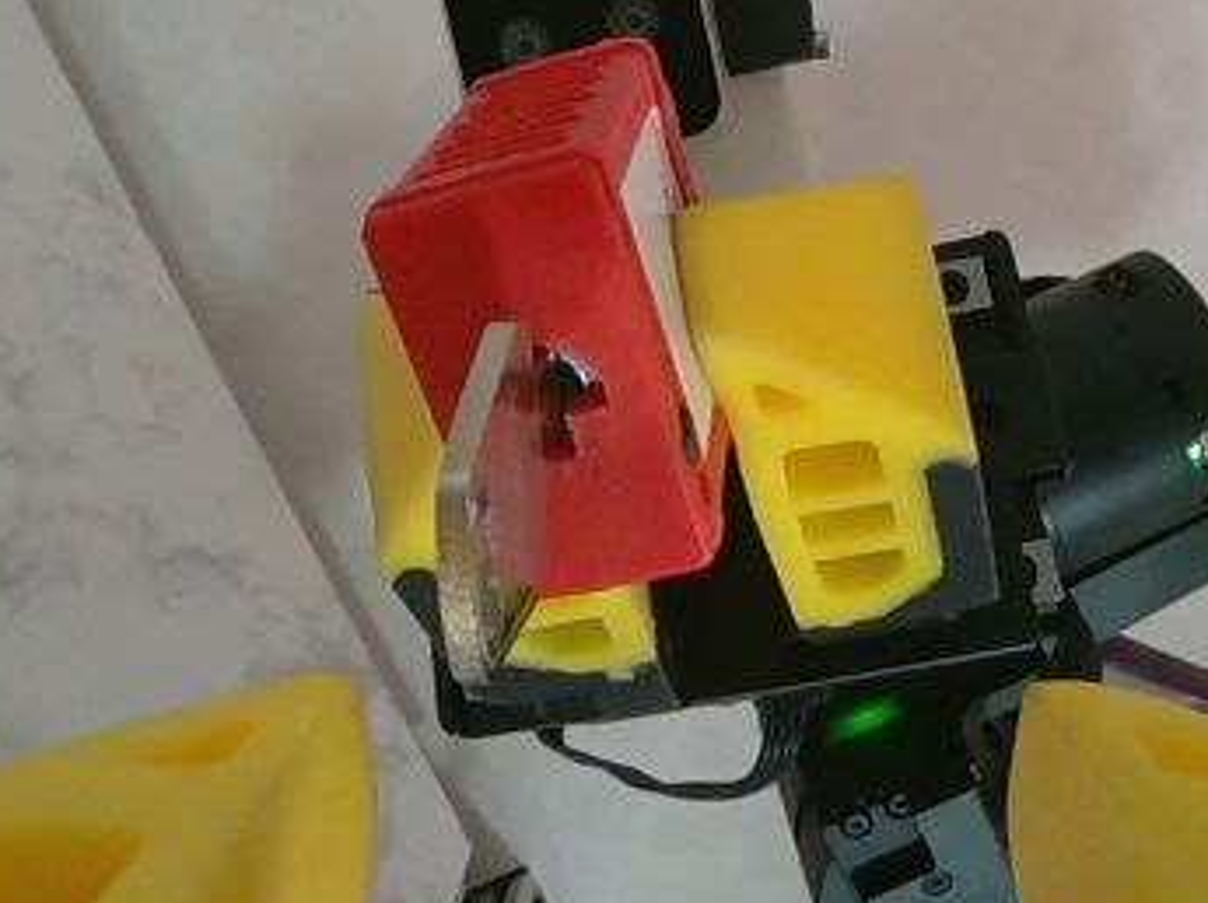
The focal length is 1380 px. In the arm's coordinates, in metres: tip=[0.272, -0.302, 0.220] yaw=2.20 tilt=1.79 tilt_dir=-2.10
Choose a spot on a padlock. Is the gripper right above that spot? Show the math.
Padlock: pixel (565, 313)
Going straight down, the gripper lands: left of the picture
Gap right in the picture ≈ -0.031 m (measured parallel to the ground, though from here the point appears right of the landing spot)
Gap up in the picture ≈ 0.015 m
Picture right, in the arm's axes = (cos(yaw), sin(yaw)) = (cos(2.20), sin(2.20)) = (-0.589, 0.808)
Picture up, in the arm's axes = (-sin(yaw), cos(yaw)) = (-0.808, -0.589)
Move = gap right × picture right + gap up × picture up = -0.031 × (-0.589, 0.808) + 0.015 × (-0.808, -0.589) = (0.006, -0.034) m
Goal = tip + move = (0.272, -0.302) + (0.006, -0.034) = (0.278, -0.336) m
Distance to move = √(0.006² + (-0.034)²) = 0.035 m
Lined up (within 0.02 m)? 0.035 ≥ 0.02, so no
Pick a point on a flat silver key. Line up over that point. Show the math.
Flat silver key: pixel (484, 512)
Going straight down, the gripper lands: left of the picture
Gap right in the picture ≈ -0.022 m (measured parallel to the ground, though from here the point appears right of the landing spot)
Gap up in the picture ≈ 0.001 m
Picture right, in the arm's axes = (cos(yaw), sin(yaw)) = (cos(2.20), sin(2.20)) = (-0.589, 0.808)
Picture up, in the arm's axes = (-sin(yaw), cos(yaw)) = (-0.808, -0.589)
Move = gap right × picture right + gap up × picture up = -0.022 × (-0.589, 0.808) + 0.001 × (-0.808, -0.589) = (0.012, -0.018) m
Goal = tip + move = (0.272, -0.302) + (0.012, -0.018) = (0.284, -0.320) m
Distance to move = √(0.012² + (-0.018)²) = 0.022 m
Lined up to begin with (within 0.02 m)? 0.022 ≥ 0.02, so no
